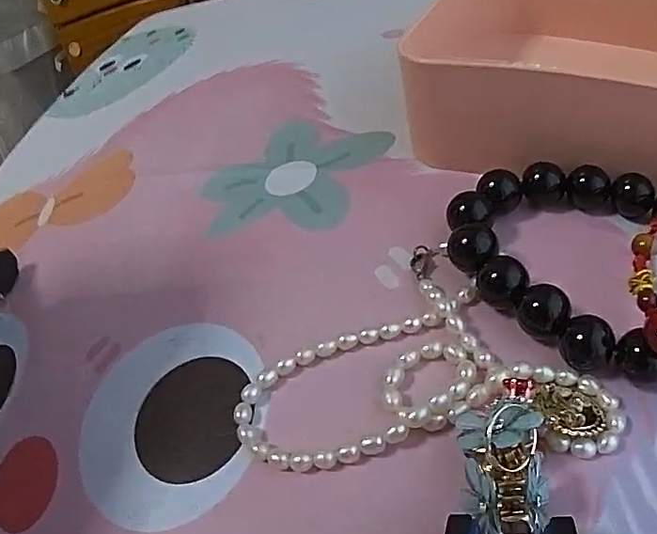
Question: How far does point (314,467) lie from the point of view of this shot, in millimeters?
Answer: 146 mm

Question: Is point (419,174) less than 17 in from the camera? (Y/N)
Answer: Y

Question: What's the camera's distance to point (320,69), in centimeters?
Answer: 29.9 cm

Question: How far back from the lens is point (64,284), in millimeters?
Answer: 233 mm

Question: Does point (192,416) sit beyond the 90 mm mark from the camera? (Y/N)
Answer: Y

